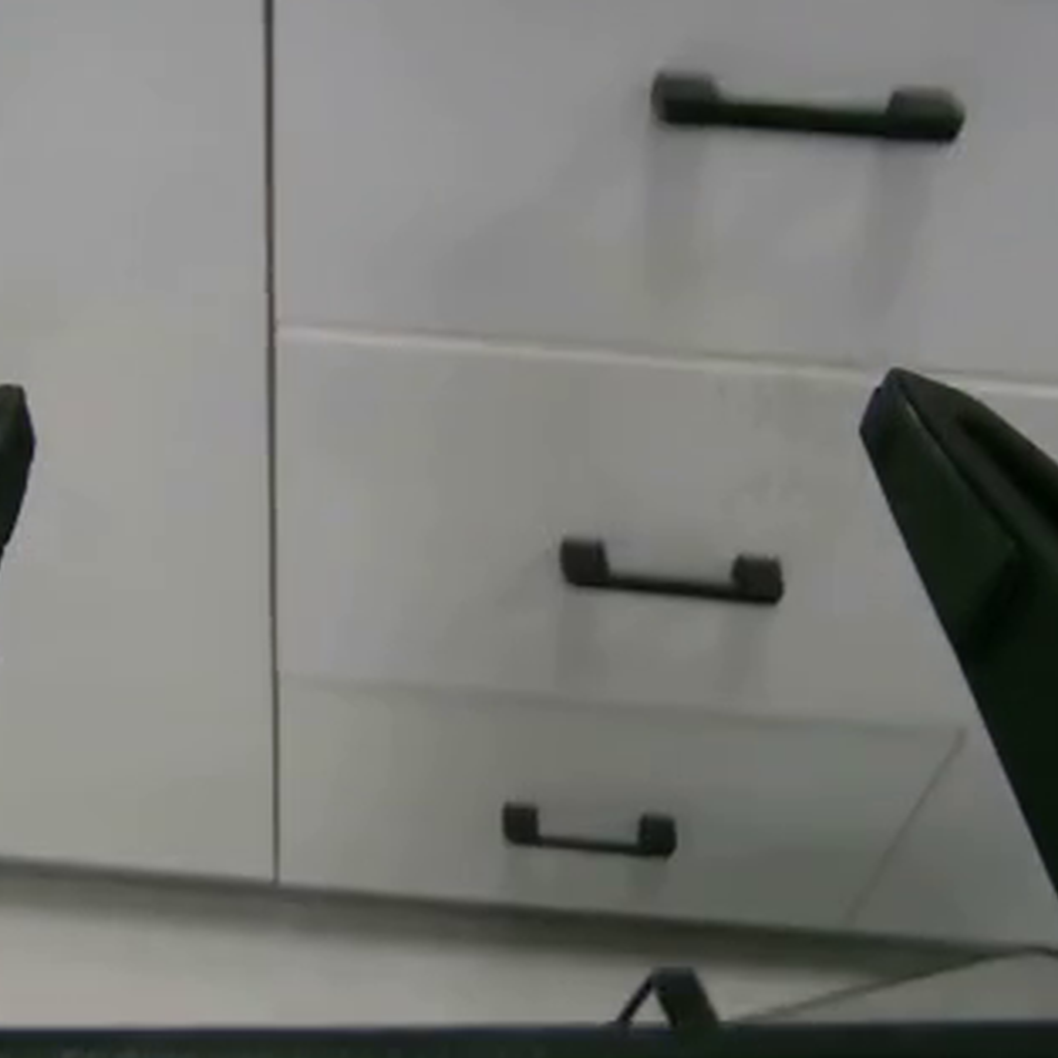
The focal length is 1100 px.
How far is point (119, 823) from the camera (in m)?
0.677
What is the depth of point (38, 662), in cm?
57.9
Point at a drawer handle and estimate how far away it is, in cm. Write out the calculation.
Location: (924, 112)
Edge pixels: (651, 98), (960, 118)
Size in the image = sqrt((960 - 651)**2 + (118 - 98)**2) = 310 px
Physical size ~ 10.2 cm
Depth = focal length * physical size / size in the image = 1100 * 10.2 / 310 = 36.2 cm
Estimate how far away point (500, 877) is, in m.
0.701
